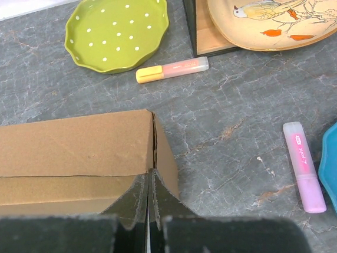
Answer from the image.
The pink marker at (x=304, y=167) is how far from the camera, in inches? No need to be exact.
11 in

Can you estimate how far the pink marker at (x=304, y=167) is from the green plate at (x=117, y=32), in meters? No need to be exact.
0.37 m

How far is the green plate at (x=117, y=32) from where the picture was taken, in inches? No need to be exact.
17 in

